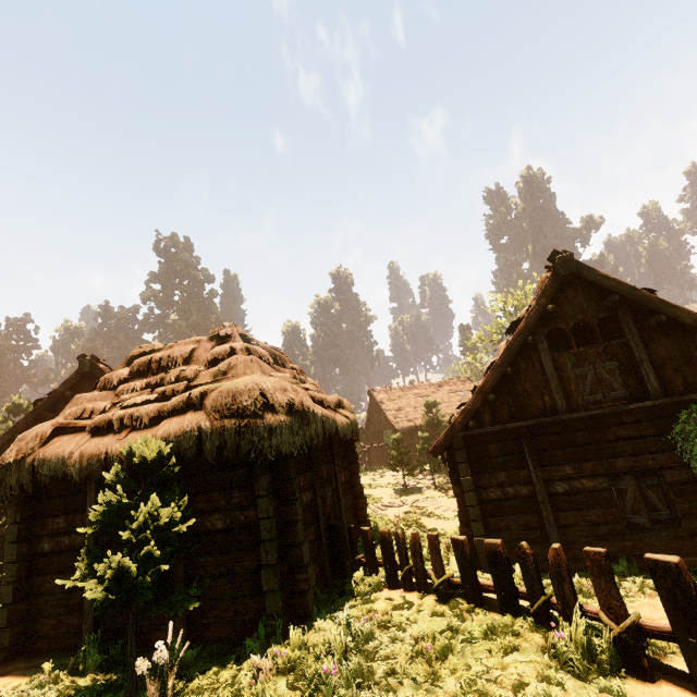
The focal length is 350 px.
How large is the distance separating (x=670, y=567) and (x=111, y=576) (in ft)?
21.2

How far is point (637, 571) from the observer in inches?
309

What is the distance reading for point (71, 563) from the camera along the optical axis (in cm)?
705

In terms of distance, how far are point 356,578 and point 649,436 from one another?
762cm

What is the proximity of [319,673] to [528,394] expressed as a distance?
8353mm

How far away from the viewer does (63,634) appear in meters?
6.76

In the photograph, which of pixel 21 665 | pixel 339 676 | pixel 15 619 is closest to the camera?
pixel 339 676

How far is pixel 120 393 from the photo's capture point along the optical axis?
326 inches

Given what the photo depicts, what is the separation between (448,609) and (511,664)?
1.57 metres

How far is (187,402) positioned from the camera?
7.01 meters

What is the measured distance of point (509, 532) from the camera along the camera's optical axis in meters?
9.10

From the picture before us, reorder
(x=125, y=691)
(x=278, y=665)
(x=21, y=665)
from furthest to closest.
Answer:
(x=21, y=665) > (x=125, y=691) > (x=278, y=665)

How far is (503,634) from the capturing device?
13.5 feet

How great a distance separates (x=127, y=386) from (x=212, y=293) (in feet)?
252

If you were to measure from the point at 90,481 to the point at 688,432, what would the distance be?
43.5 ft

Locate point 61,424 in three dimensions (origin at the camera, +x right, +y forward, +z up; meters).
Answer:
(-6.21, 7.54, -1.64)

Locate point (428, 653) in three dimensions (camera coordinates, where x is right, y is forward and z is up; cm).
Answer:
(90, 391, -343)

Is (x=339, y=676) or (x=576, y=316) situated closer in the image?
(x=339, y=676)

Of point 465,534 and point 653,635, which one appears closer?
point 653,635

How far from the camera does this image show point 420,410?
34719 mm

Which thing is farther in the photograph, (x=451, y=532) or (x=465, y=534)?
(x=451, y=532)

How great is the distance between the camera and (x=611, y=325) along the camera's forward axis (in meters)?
11.2

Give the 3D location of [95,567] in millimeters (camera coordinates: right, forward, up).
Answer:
(-3627, 4992, -3144)
